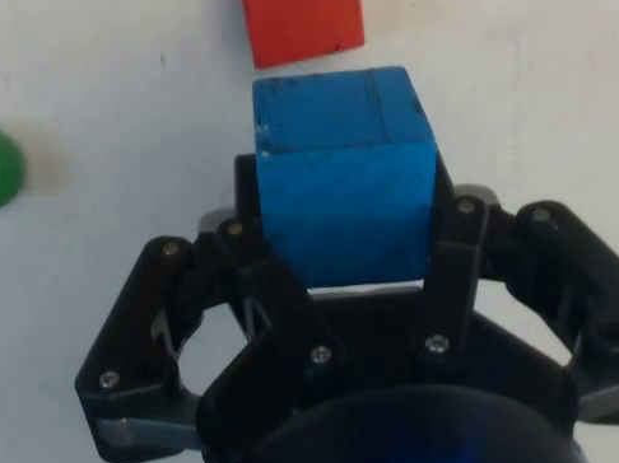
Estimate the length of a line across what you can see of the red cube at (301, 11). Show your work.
Actual size ≈ 4.9 cm
Opposite edges: (246, 19), (361, 4)
Size in the image = √((361 - 246)² + (19 - 4)²) = 116 px
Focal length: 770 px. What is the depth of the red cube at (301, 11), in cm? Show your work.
Distance from the camera = focal length · actual size / size in the image = 770 · 4.9 / 116 = 32.5 cm
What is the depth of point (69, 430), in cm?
56.5
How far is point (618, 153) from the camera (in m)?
0.42
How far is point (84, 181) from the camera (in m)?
0.44
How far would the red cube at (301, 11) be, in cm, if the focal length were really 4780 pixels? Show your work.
Distance from the camera = focal length · actual size / size in the image = 4780 · 4.9 / 116 = 201.9 cm
